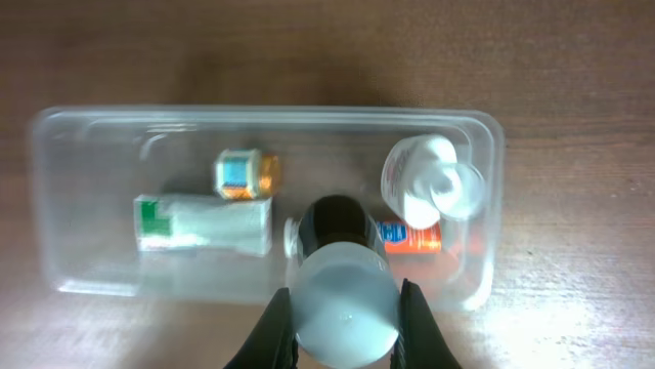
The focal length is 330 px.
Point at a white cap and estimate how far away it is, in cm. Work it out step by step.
Position in the image: (344, 291)
Edges: (292, 304), (397, 304)
Span in the image = 397 - 292 = 105 px
Physical span ≈ 2.6 cm
Distance from the camera = focal length × physical span / span in the image = 330 × 2.6 / 105 = 8.2 cm
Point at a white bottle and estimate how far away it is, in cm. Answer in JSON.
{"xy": [433, 186], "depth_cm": 18.3}
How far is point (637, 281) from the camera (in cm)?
30.9
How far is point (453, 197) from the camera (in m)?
0.176
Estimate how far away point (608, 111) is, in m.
0.293
